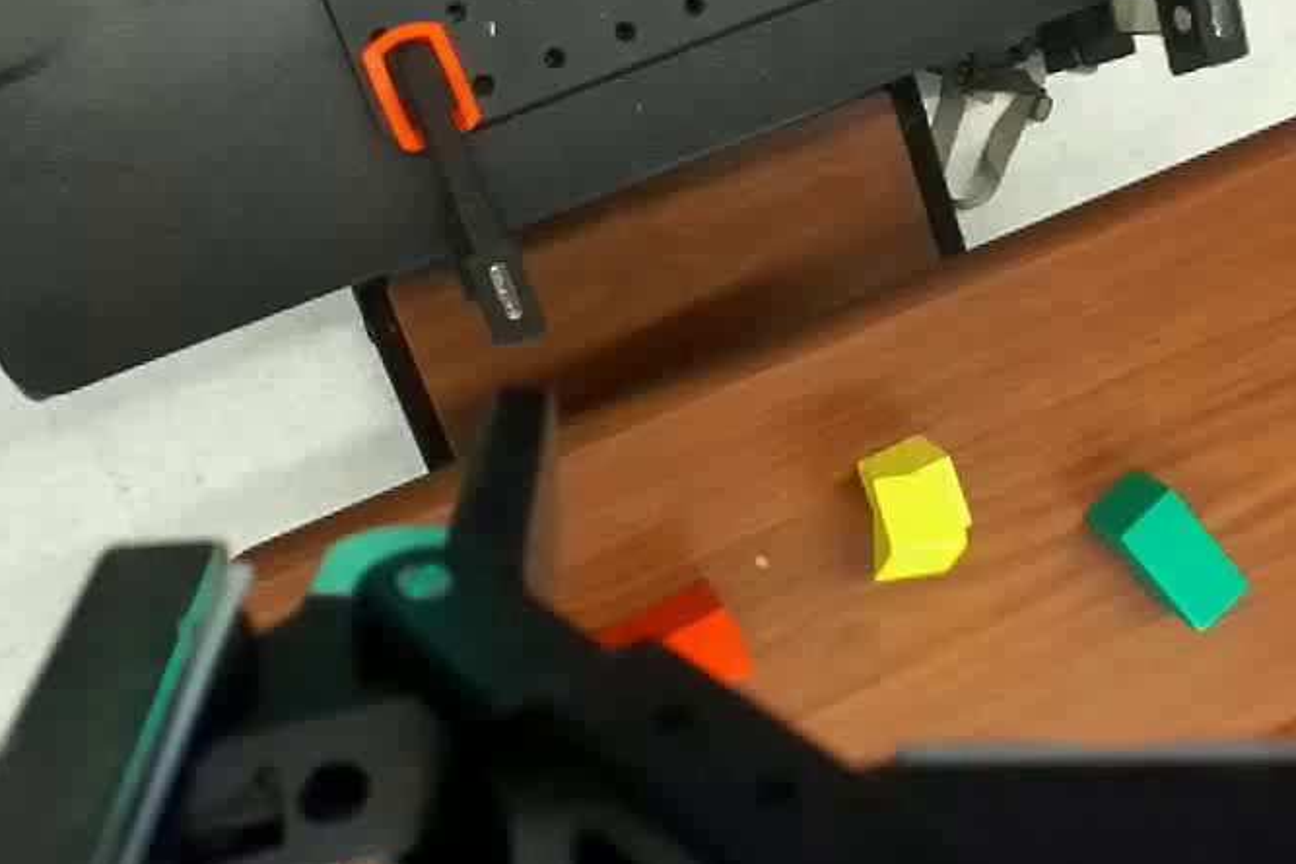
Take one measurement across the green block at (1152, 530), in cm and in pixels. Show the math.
True size ≈ 6.5 cm
Edge pixels: (1111, 489), (1228, 606)
Size in the image = sqrt((1228 - 1111)^2 + (606 - 489)^2) = 165 px
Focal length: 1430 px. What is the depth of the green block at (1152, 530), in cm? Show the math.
Distance = focal length * true size / size in the image = 1430 * 6.5 / 165 = 56.3 cm
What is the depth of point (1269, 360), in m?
0.601
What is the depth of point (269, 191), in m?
0.480
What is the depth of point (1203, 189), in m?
0.581
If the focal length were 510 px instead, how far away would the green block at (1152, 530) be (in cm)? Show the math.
Distance = focal length * true size / size in the image = 510 * 6.5 / 165 = 20.1 cm
